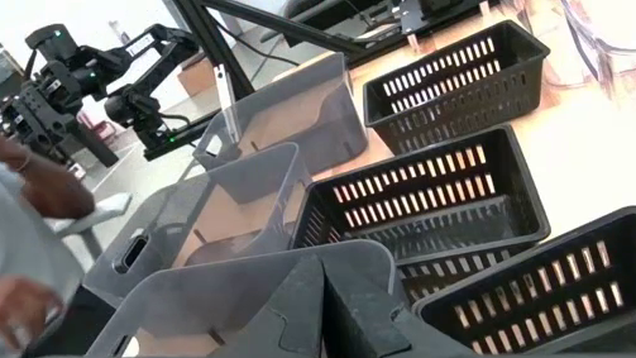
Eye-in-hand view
[request] Quick one: depth of the point at (386,315)?
A) 0.04 m
B) 0.13 m
C) 0.07 m
[reply] C
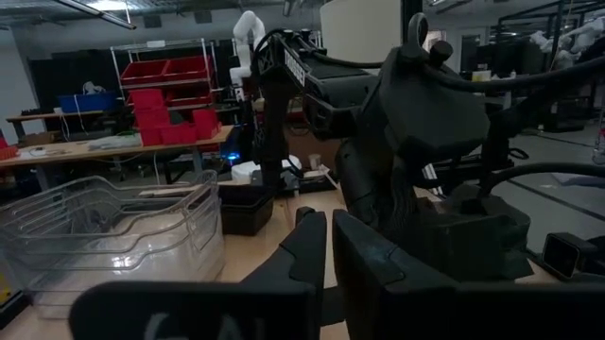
[request] Quick one: depth of the point at (198,43)?
A) 4.66 m
B) 2.52 m
[reply] A
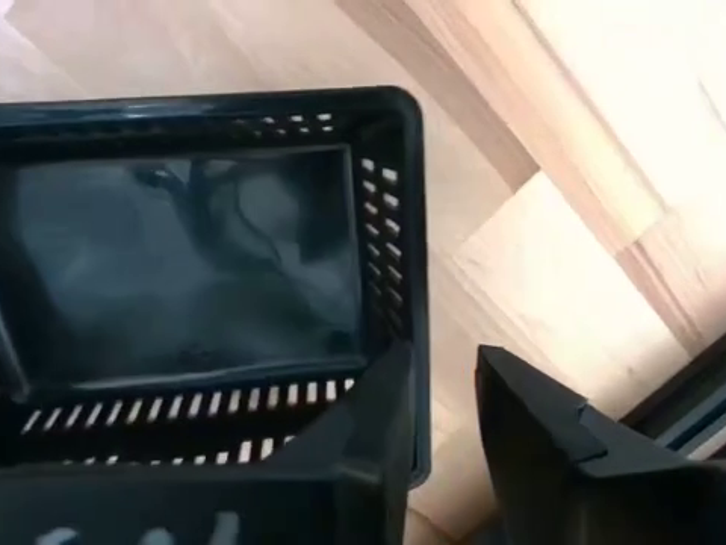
[request] Quick one: depth of the point at (348,182)?
A) 0.17 m
B) 0.90 m
C) 0.52 m
D) 0.30 m
[reply] A
